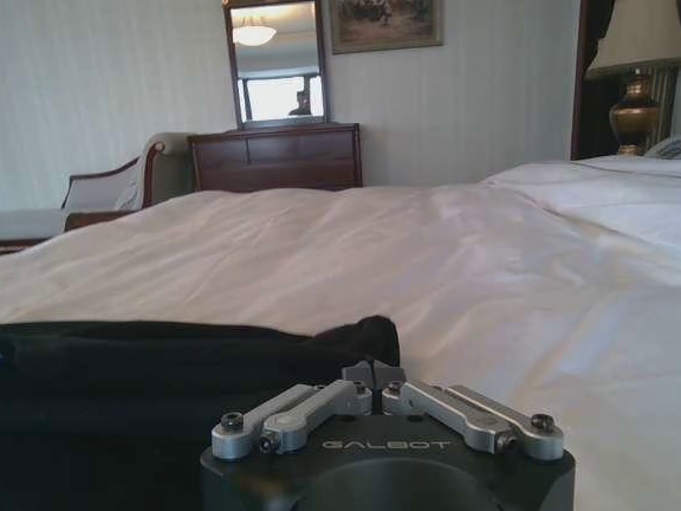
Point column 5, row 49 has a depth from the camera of 141.3 in.
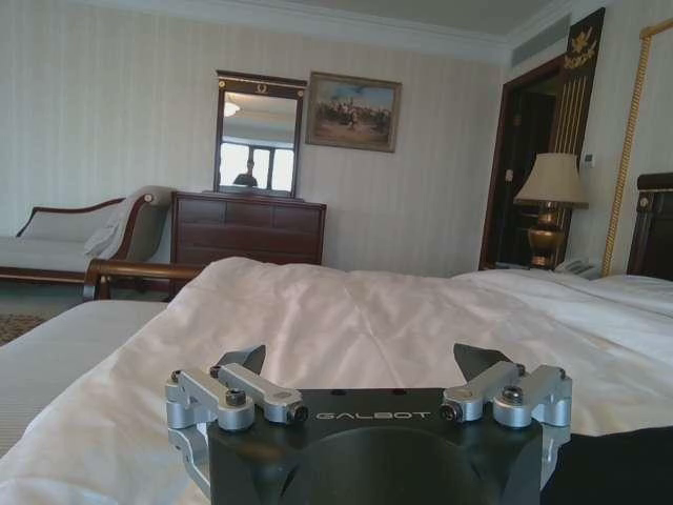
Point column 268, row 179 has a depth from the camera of 142.9 in.
